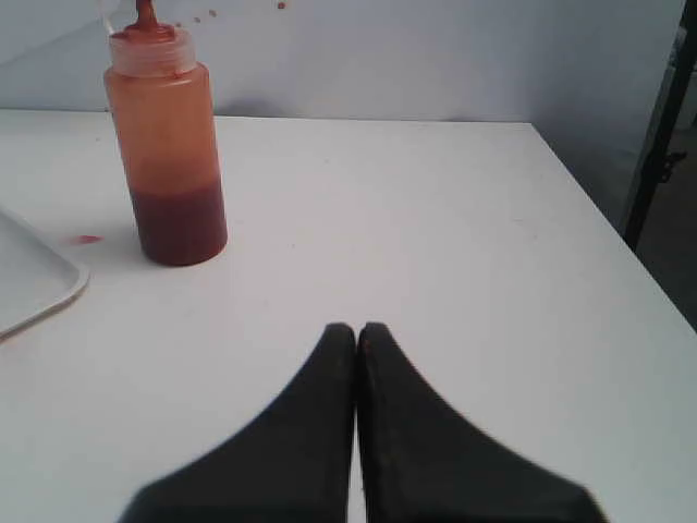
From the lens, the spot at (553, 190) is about 562 mm away.
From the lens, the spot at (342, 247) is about 457 mm away.
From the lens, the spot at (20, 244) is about 441 mm away.
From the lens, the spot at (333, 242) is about 465 mm away.
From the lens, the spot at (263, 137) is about 651 mm away.
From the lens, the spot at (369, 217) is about 502 mm away.
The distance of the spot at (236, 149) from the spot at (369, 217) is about 208 mm.
